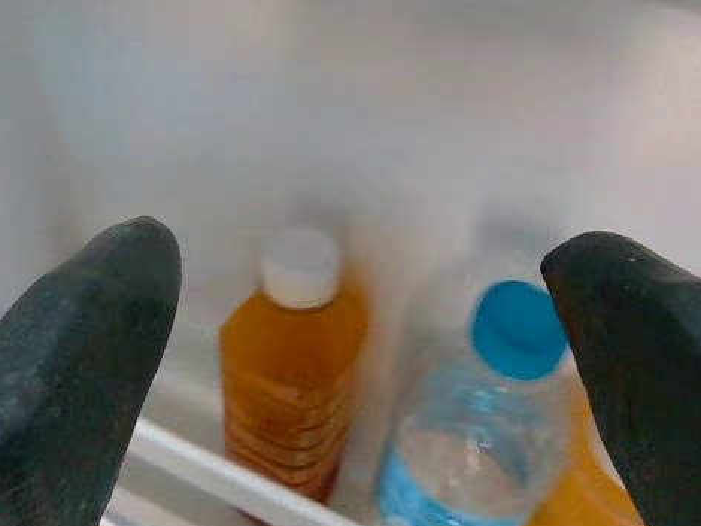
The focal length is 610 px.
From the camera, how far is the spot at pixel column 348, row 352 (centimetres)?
25.0
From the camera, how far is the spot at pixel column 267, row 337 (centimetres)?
23.7
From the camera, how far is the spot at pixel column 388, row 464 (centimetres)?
23.8
